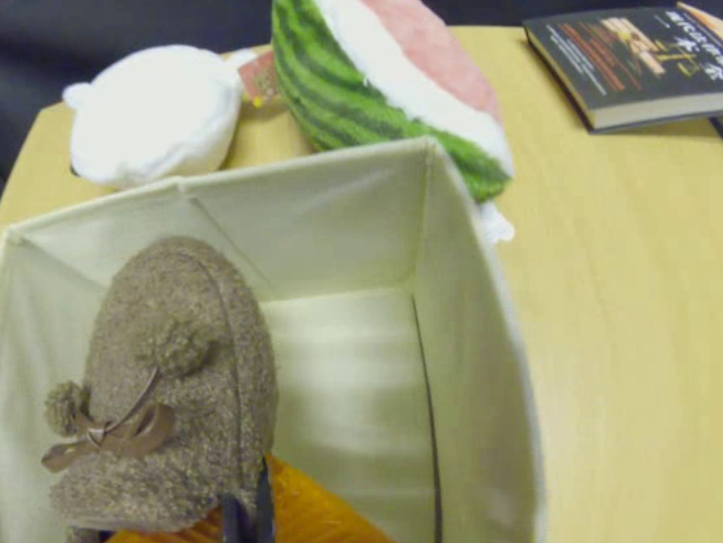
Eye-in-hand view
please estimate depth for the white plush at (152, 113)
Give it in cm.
Approx. 25.8 cm
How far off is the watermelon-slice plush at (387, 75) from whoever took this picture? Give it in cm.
Approx. 22.6 cm
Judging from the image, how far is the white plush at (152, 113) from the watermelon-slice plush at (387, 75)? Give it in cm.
Approx. 16.9 cm
